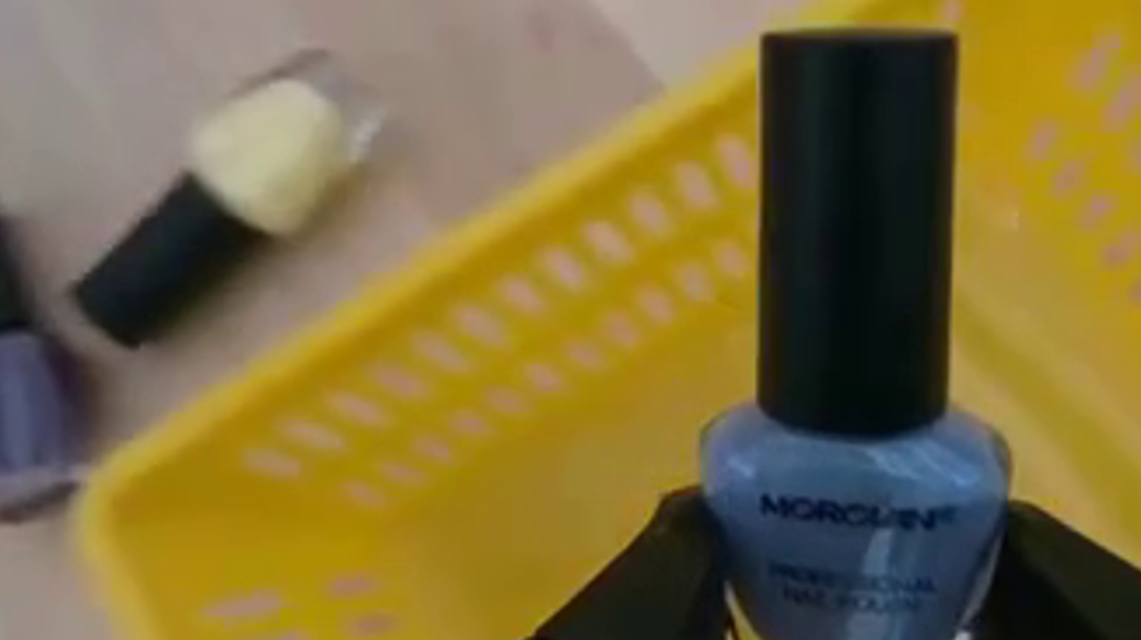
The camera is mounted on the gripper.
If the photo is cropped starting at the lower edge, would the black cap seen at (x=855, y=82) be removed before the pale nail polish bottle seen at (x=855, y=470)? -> No
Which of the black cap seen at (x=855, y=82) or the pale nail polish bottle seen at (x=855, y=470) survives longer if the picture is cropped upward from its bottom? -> The black cap
